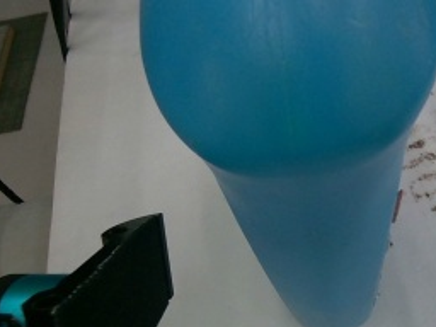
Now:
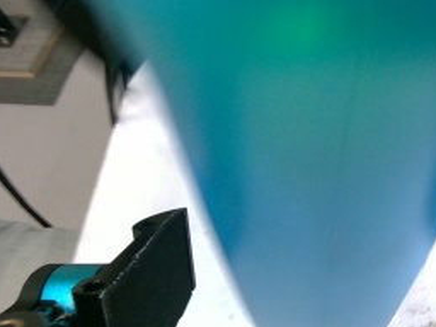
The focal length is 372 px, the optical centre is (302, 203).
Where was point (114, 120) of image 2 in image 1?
[67, 52]
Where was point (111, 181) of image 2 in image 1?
[76, 97]
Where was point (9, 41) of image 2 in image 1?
out of view
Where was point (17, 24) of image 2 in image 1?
out of view
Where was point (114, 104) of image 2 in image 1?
[63, 36]
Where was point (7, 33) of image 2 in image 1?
out of view
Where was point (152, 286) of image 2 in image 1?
on the gripper
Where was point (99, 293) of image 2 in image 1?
on the gripper
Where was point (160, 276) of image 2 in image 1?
on the gripper
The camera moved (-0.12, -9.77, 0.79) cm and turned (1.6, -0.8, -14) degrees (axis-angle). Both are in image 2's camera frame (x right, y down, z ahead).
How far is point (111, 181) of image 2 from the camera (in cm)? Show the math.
Match in image 1: (76, 97)
Lens distortion: small
Corrected for the turn = (76, 97) rotated by (-1.6, 0.8, 14) degrees = (116, 59)
Parallax in y = 59 - 181 = -122 px
Pixels from centre = 59 - 203 = -144 px
Depth = (focal length * move down - pixels from centre * move ahead) / parallax = (372 * (-9.77) - (-144) * 0.79) / (-122) = (-3634.44 - (-113.76)) / (-122) = -3520.68 / (-122) = 28.9 cm
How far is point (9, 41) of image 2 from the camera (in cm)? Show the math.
Match in image 1: out of view, so can't triangulate
Depth by eye ~ 130.8 cm
